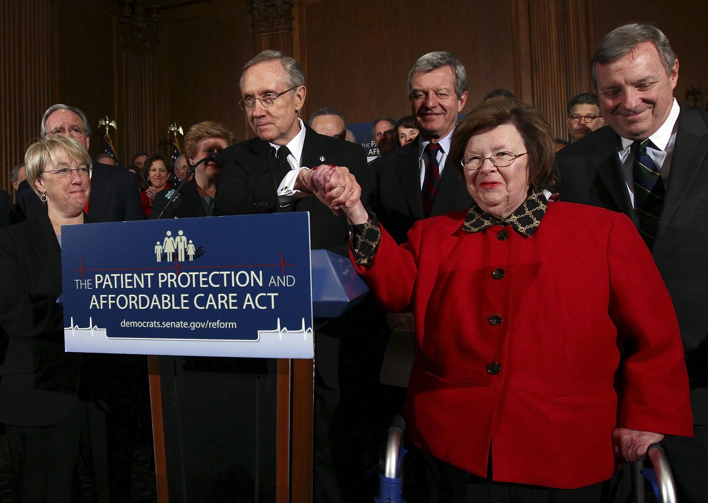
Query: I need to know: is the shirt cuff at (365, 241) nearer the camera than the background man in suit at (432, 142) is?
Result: Yes
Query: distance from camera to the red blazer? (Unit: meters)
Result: 2.11 meters
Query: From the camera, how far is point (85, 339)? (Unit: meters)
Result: 2.09 meters
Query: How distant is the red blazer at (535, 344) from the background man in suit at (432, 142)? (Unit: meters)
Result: 1.21 meters
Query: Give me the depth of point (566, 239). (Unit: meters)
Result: 2.17 meters
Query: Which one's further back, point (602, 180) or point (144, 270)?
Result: Point (602, 180)
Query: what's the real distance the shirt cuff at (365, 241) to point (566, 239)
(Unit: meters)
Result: 0.52 meters
